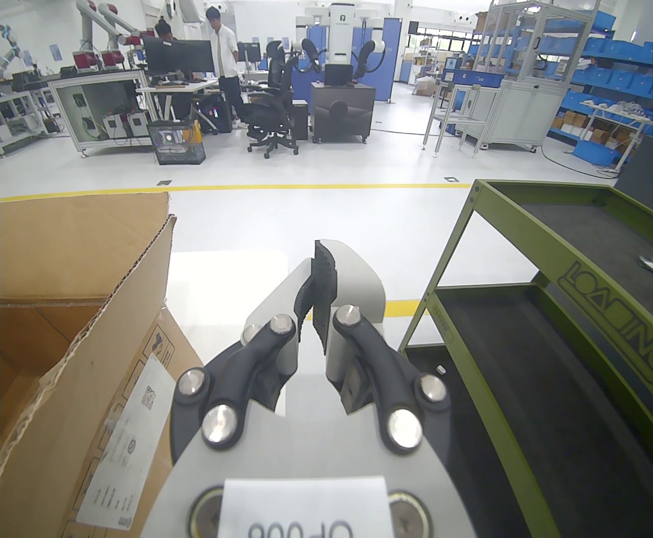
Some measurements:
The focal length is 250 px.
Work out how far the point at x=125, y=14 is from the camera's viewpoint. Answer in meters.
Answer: 3.727m
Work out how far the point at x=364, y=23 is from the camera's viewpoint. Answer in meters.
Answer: 2.382m
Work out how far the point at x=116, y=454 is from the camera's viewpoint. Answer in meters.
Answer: 0.181m
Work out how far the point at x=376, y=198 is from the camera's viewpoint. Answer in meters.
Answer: 2.141m
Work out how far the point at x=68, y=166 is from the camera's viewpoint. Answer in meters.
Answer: 2.722m
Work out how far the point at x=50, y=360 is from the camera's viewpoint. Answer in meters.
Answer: 0.350m
